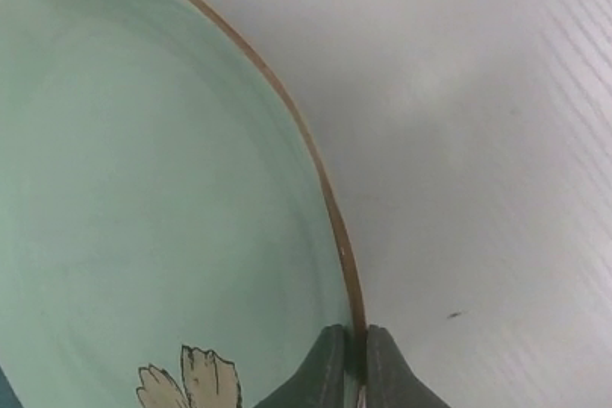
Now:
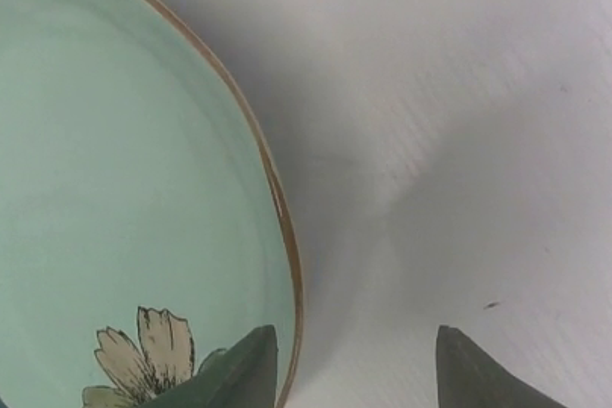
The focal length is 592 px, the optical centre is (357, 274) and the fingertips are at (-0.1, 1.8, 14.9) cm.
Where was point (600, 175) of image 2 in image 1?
[550, 191]
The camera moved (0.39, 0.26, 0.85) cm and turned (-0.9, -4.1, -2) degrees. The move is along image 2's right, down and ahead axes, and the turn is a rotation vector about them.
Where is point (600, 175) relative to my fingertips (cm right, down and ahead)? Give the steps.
Same point in image 1: (550, 191)
Lens distortion: small
Without the rotation = (550, 191) rotated by (0.9, 4.1, 2) degrees = (602, 187)
Disparity in y = 187 - 175 = 12 px
Pixels from centre = 187 - 274 = -87 px
Depth = (focal length * move down - pixels from centre * move ahead) / disparity = (592 * 0.26 - (-87) * 0.85) / 12 = (153.92 - (-73.95)) / 12 = 227.87 / 12 = 19.0 cm
Right of the camera = (x - centre x) * depth / focal length = (600 - 357) * 19.0 / 592 = 7.8 cm
Down from the camera = (y - centre y) * depth / focal length = (175 - 274) * 19.0 / 592 = -3.2 cm
From the fingertips = (right, down, depth) - fingertips = (7.8, -3.2, 19.0) - (-0.1, 1.8, 14.9) = (7.9, -5.0, 4.1) cm
If I closed now, would that point be between the fingertips? no
